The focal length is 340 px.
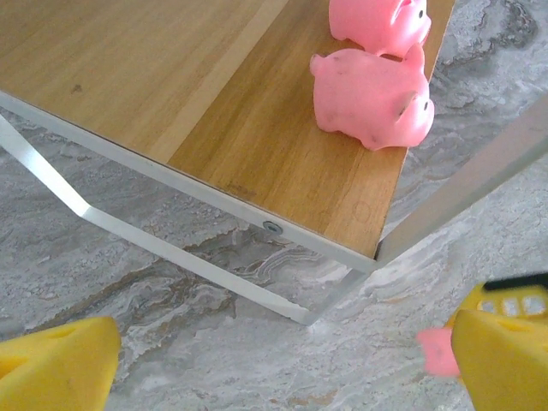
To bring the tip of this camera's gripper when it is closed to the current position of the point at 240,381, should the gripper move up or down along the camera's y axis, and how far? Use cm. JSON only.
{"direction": "down", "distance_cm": 8.8}

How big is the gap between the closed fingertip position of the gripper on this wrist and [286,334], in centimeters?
16.9

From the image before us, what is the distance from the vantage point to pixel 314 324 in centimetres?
25.6

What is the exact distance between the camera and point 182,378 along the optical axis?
231 millimetres

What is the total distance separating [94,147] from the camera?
0.127 meters

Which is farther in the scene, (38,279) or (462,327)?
(38,279)

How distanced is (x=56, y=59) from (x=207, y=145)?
0.246ft

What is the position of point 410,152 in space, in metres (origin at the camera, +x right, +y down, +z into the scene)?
(0.134, -0.054, 0.340)

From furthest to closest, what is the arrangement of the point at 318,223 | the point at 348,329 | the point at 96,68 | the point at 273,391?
the point at 348,329 > the point at 273,391 > the point at 96,68 > the point at 318,223

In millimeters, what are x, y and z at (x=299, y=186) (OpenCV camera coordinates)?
(8, -7, 120)

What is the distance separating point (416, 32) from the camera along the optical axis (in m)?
0.142

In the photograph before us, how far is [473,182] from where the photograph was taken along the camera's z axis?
6.5cm

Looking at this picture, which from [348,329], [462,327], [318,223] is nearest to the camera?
[462,327]

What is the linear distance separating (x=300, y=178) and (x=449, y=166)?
27.2cm

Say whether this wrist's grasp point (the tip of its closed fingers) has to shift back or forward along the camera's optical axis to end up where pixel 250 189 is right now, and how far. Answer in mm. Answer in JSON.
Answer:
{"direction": "forward", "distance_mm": 25}

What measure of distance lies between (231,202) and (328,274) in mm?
178

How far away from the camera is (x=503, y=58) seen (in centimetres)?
42.2

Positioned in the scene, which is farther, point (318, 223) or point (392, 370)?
point (392, 370)

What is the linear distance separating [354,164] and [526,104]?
385 millimetres

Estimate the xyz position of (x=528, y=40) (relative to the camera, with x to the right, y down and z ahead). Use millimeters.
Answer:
(335, -221, 445)

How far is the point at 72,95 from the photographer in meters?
0.128

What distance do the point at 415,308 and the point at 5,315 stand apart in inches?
12.06

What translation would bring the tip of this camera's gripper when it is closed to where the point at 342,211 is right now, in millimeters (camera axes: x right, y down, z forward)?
(21, -33, 25)

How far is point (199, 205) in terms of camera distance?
11.38 inches

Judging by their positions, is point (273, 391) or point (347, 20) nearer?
point (347, 20)

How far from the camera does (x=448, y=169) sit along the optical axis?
335 mm
